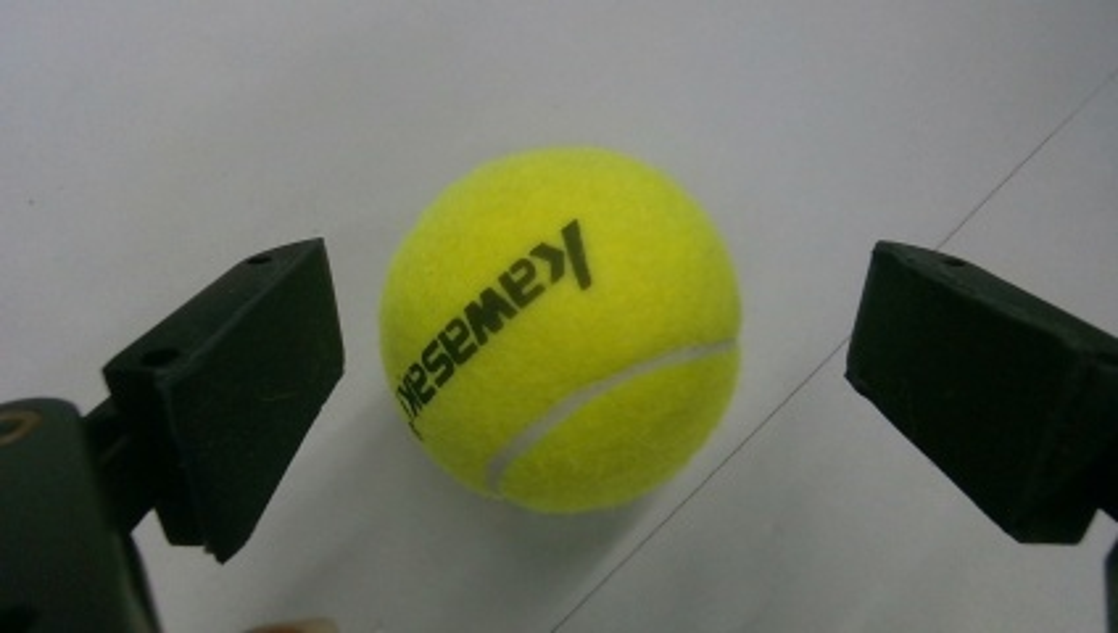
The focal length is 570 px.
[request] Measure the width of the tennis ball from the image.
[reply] 56 millimeters
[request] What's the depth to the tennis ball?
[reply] 76 millimeters
